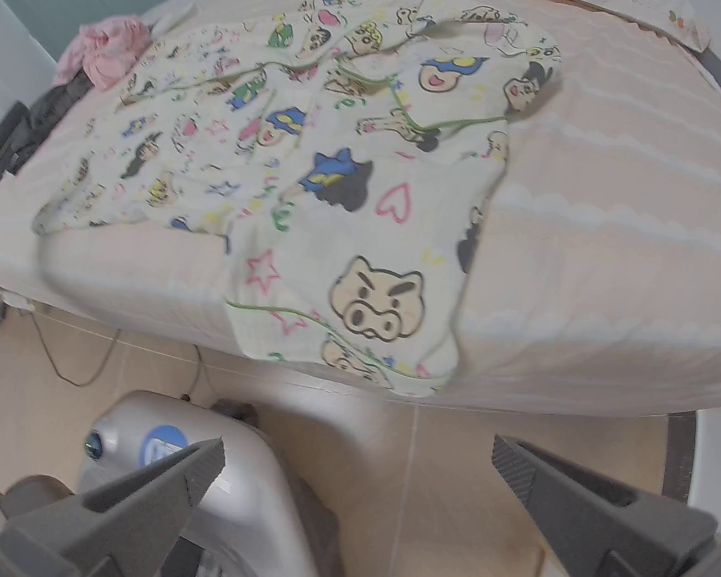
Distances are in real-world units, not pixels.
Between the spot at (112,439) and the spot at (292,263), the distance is 44 cm.
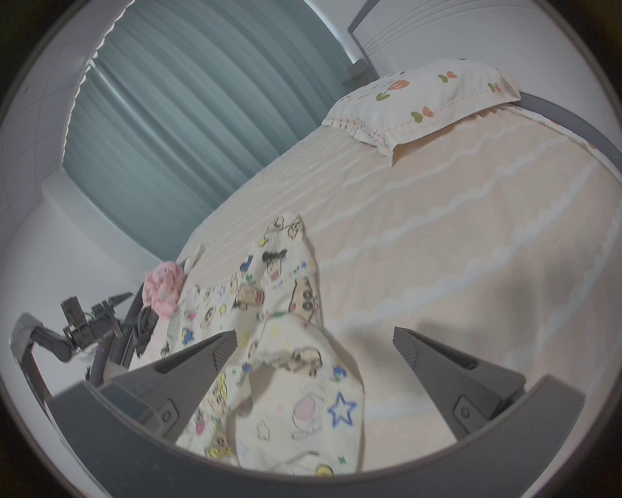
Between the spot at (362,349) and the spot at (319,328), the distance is 5 cm.
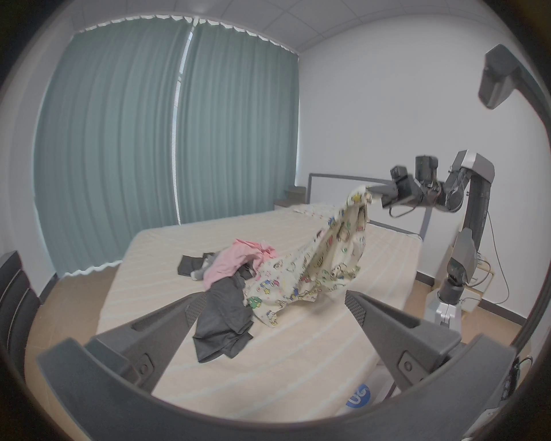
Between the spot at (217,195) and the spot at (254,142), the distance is 79 cm.
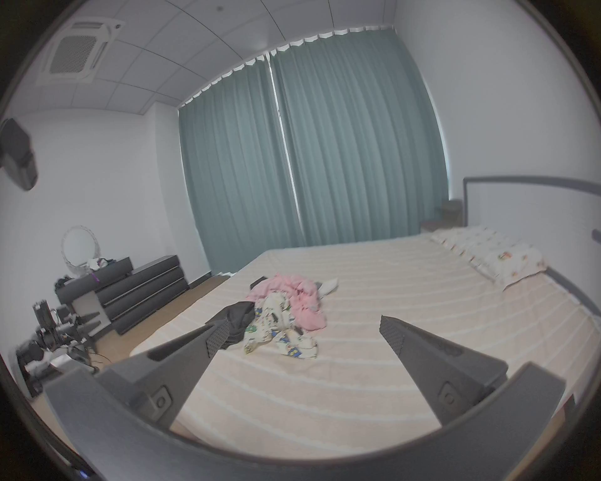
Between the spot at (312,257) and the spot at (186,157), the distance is 243 cm.
